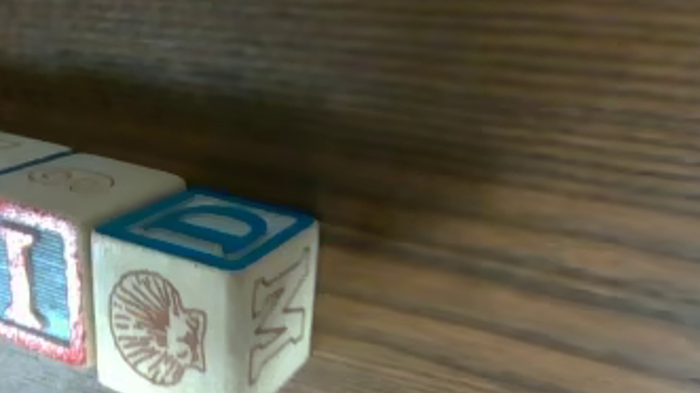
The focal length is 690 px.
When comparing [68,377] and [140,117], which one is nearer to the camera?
[140,117]

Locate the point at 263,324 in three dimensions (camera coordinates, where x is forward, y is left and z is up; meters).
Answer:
(0.117, 0.015, -0.022)

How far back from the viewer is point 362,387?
0.454ft

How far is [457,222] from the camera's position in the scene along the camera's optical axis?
0.12 meters

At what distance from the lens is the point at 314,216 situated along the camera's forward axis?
0.434 ft

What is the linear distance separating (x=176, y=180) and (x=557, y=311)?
0.08 metres

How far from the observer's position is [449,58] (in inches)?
4.50

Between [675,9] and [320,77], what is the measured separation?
0.06m

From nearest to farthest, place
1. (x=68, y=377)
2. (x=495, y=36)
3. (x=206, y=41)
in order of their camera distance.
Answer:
(x=495, y=36)
(x=206, y=41)
(x=68, y=377)

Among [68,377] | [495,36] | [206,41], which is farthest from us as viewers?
[68,377]

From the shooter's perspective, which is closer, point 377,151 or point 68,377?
point 377,151

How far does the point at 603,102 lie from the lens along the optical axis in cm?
10.7

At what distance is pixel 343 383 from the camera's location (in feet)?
0.46

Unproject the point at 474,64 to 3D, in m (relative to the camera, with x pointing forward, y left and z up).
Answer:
(0.113, -0.020, 0.021)

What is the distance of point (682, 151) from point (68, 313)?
106mm

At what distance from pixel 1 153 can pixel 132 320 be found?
0.06 meters

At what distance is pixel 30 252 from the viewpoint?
0.397 feet

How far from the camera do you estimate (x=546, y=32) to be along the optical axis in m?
0.11

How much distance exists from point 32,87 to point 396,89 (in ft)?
0.28

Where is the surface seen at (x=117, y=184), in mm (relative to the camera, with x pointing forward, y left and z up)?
(131, 45, 2)

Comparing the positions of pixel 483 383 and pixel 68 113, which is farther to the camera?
pixel 68 113

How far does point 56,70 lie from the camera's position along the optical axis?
0.491ft

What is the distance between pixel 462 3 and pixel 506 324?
5.6 cm
